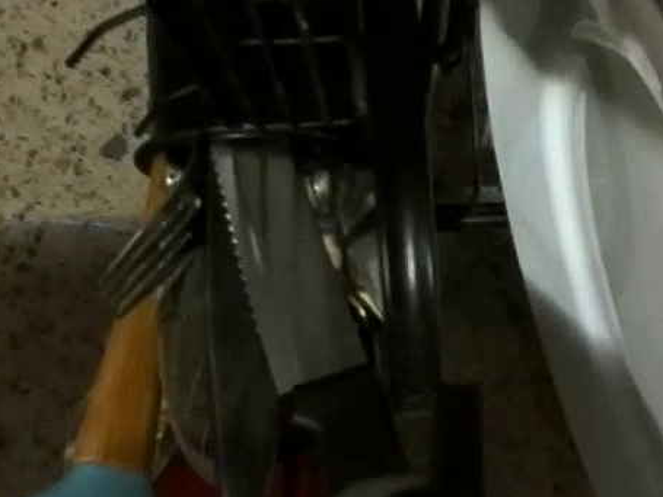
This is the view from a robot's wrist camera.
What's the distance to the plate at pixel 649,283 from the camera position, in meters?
0.276 m
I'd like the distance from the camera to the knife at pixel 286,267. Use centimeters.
32.9 cm
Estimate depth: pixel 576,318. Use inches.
13.5 in
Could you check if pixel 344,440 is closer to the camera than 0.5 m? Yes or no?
yes
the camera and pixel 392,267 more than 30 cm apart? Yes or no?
no
